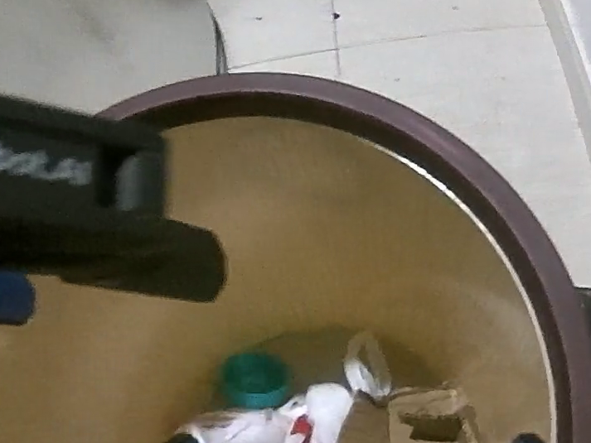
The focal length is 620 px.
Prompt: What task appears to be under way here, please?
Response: The gripper seems to be dropping something into a bin or picking something out of it.

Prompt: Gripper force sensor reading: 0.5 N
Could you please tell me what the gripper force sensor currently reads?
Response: 0.5 N

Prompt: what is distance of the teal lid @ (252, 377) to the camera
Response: Maybe 39.3 centimeters.

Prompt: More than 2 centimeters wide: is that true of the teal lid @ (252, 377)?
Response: yes

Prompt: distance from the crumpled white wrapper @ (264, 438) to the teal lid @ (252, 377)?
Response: My estimate is 4.0 centimeters.

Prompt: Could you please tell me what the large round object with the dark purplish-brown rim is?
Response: A bin

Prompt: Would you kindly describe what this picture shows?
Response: A camera looks down past a dark gripper part into a round bin with a tan inside, which holds a green round item, white crumpled material and brown cardboard, on a pale tiled floor.

